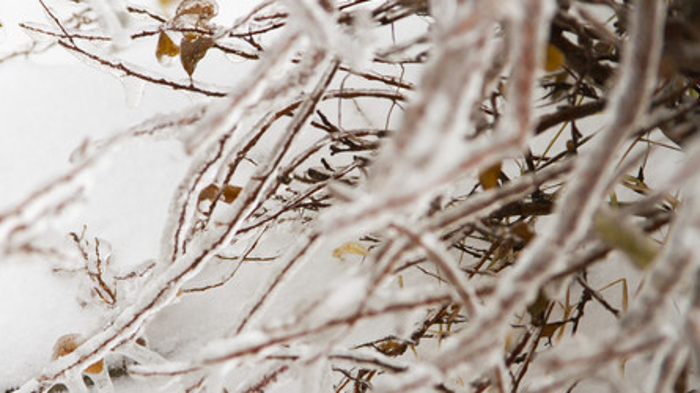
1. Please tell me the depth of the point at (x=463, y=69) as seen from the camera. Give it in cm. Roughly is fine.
From the lens, the point at (x=463, y=69) is about 28 centimetres away.
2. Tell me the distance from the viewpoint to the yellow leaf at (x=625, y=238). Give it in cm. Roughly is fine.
In this image, the depth of the yellow leaf at (x=625, y=238) is roughly 32 centimetres.
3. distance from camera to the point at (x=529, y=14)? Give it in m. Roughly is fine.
Relative to the camera, the point at (x=529, y=14) sits at a depth of 0.29 metres.
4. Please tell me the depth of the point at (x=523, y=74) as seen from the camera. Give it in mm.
The point at (x=523, y=74) appears at a camera distance of 296 millimetres.
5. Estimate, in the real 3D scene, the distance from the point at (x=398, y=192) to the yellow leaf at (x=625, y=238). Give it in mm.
From the point at (x=398, y=192) to the yellow leaf at (x=625, y=238) it is 96 millimetres.
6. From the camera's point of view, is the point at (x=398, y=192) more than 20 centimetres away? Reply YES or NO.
YES.
